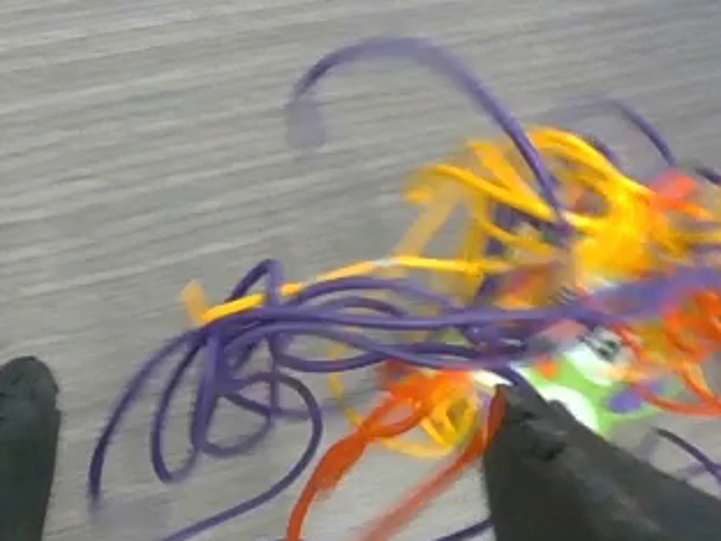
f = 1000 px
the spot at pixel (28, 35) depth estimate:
0.26 m
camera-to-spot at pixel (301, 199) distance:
0.27 m
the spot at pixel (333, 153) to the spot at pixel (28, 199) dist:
0.08 m
